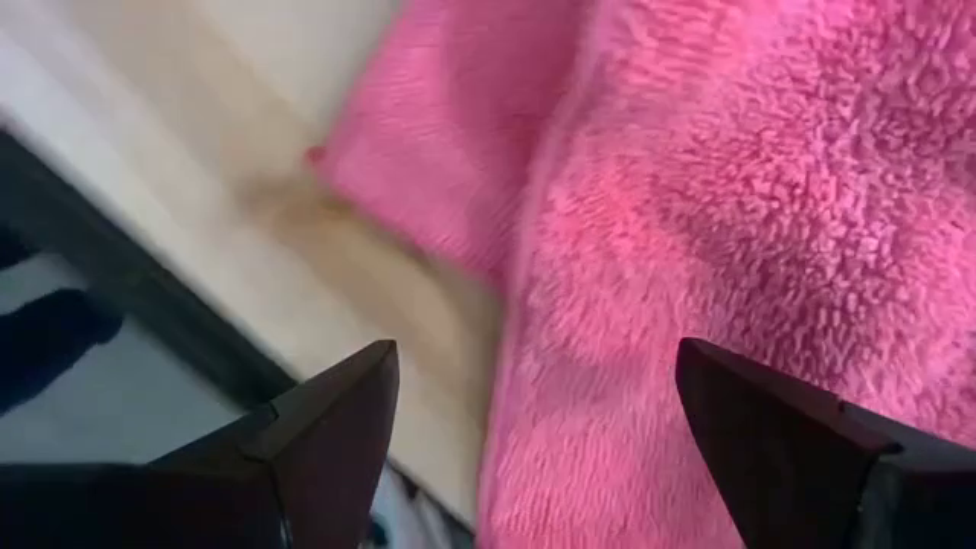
(1) Is it a move to the right to line the TCP up with the pink towel at pixel column 682, row 162? Yes or no?
Solution: yes
(2) What's the depth to the pink towel at pixel column 682, row 162 (cm)? A rough figure will do. Leave out the unit.
Solution: 11
